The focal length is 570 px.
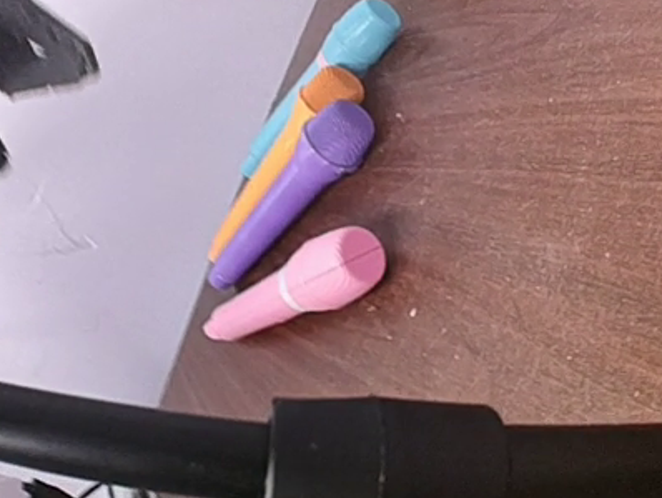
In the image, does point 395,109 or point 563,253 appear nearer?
point 563,253

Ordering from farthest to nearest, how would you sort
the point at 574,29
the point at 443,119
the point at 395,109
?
the point at 395,109, the point at 443,119, the point at 574,29

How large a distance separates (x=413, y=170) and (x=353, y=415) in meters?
0.292

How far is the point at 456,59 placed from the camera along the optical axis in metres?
0.350

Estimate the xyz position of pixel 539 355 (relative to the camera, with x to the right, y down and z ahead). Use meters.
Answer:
(0.089, 0.045, 0.226)

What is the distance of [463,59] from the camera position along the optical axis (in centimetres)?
34.5

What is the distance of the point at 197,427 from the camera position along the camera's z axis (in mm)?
72

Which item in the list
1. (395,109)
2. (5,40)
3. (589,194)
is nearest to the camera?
(5,40)

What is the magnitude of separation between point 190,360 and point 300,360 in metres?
0.230

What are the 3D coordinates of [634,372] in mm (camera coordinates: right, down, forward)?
(113, 45, 185)

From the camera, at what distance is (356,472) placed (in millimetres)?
66

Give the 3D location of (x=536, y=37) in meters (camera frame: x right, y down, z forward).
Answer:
(0.117, -0.118, 0.290)

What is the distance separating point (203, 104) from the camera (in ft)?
2.136

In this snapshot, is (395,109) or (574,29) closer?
(574,29)

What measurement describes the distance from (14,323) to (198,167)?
295 mm

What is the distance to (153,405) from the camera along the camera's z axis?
68.2 centimetres

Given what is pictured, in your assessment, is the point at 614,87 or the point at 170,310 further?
the point at 170,310

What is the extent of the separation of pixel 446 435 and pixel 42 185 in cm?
62.7

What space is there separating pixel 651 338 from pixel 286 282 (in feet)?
0.740

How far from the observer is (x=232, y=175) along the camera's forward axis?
681 mm

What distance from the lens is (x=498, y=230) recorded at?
0.272 m

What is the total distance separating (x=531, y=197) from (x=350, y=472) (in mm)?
222

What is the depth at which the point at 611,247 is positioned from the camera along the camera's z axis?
0.213m
